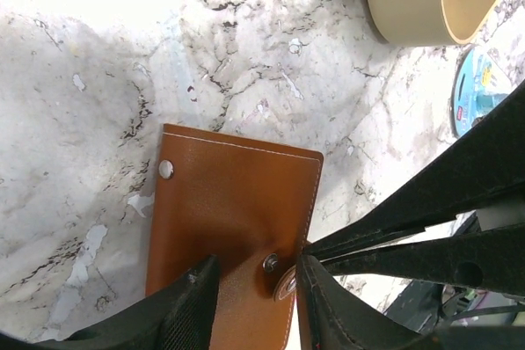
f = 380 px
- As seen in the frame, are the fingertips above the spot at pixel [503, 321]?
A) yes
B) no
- A) yes
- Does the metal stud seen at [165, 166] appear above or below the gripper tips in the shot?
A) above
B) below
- A) above
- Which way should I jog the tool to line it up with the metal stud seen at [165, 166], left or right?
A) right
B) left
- B) left
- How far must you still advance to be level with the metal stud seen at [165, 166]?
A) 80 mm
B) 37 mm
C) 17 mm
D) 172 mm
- C) 17 mm
